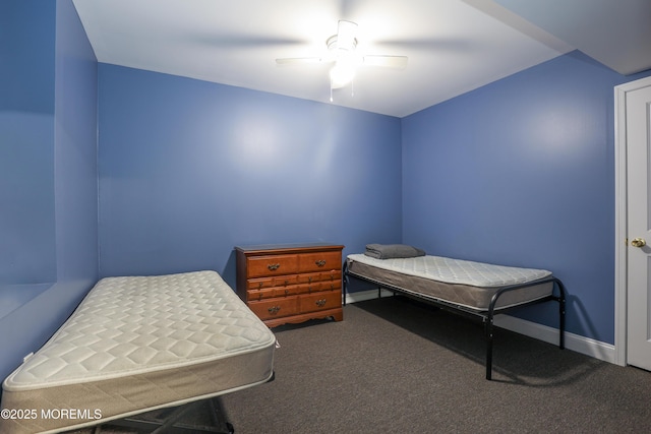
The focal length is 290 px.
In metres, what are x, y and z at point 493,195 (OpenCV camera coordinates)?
(1.83, -0.23, 3.10)

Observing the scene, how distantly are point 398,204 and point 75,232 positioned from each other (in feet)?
12.0

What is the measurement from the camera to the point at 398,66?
7.64 ft

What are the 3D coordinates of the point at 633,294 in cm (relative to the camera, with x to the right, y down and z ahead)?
(231, 58, 214)

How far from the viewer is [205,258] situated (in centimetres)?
309

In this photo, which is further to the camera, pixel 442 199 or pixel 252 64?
pixel 442 199

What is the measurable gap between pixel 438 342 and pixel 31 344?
2789mm

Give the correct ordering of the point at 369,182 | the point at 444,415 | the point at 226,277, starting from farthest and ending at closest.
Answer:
1. the point at 369,182
2. the point at 226,277
3. the point at 444,415

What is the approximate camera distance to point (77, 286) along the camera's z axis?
1985mm

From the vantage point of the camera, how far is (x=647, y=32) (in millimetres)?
1624

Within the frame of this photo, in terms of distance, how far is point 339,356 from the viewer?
2.36m

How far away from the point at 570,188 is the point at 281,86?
9.86 ft

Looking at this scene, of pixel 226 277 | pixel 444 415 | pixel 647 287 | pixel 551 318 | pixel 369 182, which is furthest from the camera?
pixel 369 182

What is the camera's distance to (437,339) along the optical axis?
2666 millimetres

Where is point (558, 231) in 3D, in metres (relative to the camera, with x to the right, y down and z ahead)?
(2.11, 0.13, 2.58)

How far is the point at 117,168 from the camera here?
2.73m

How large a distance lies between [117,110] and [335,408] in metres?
3.15

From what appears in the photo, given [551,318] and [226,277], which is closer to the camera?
[551,318]

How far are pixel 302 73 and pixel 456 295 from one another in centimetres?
252

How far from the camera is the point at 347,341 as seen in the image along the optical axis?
8.72 ft

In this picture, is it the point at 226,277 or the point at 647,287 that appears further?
the point at 226,277

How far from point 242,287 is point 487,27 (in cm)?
311

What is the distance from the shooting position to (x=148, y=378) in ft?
3.49
